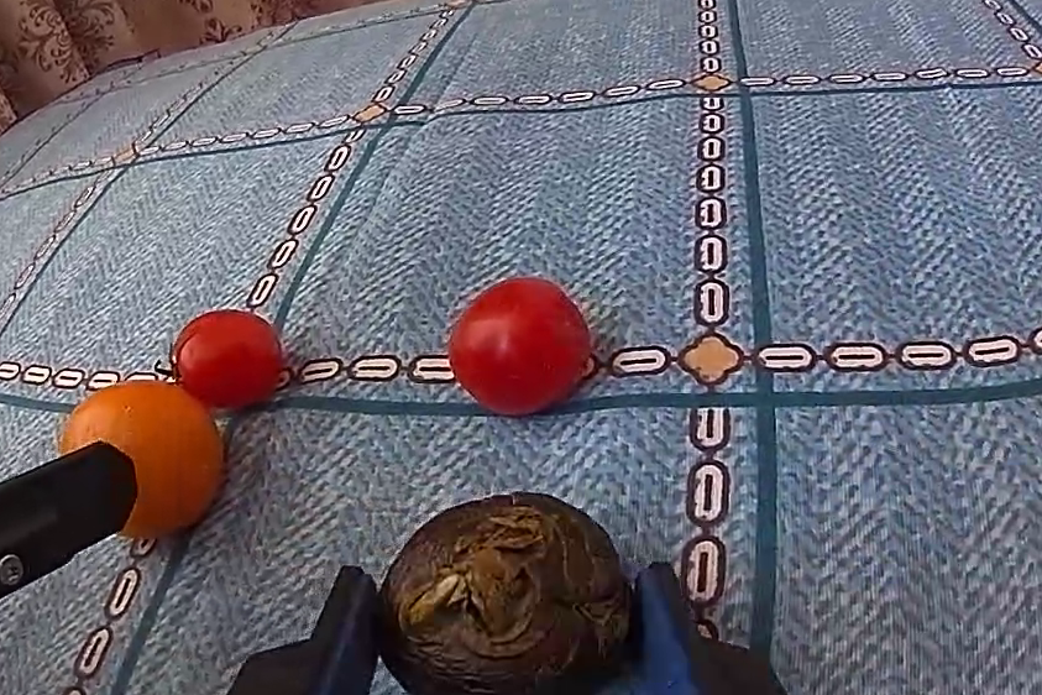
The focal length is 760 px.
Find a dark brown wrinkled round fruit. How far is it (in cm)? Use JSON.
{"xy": [509, 592], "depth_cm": 10.8}
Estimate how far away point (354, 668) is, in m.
0.10
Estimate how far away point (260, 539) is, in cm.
15.9
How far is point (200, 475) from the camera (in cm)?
15.9
